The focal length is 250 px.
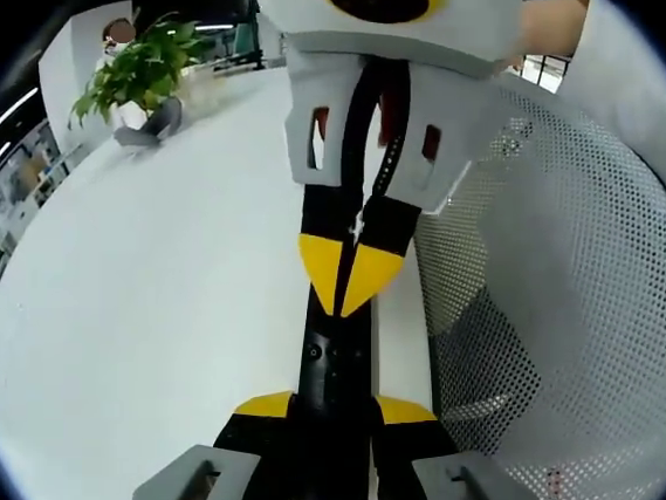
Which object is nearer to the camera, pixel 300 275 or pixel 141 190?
pixel 300 275

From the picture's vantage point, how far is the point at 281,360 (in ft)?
0.44

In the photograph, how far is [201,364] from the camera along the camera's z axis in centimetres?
12.9

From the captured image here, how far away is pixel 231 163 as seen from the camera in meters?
0.29

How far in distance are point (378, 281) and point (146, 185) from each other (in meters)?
0.36

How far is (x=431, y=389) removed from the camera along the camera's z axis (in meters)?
0.12

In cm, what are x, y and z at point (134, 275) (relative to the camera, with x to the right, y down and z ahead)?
(-18.7, 1.9, 17.6)

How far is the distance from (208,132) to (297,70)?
1.343 feet

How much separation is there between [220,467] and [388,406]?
0.07 m

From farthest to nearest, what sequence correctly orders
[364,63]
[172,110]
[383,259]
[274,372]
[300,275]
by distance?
[172,110] → [300,275] → [274,372] → [383,259] → [364,63]

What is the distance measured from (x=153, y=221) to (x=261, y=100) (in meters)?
0.46

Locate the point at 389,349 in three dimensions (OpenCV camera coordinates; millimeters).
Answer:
(33, 59, 136)

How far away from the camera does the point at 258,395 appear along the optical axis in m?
0.12

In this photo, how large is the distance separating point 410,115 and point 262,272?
142mm

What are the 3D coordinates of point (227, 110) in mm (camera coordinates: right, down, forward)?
(-252, -340, 489)

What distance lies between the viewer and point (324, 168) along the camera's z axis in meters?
0.10

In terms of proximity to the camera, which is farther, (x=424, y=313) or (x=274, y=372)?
(x=424, y=313)

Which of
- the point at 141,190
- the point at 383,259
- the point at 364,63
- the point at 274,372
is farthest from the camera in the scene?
the point at 141,190

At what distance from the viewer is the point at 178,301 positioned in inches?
6.25

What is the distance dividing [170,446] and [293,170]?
173mm

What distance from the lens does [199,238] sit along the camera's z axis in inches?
7.95

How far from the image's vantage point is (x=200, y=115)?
46.8 centimetres

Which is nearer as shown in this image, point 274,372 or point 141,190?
point 274,372
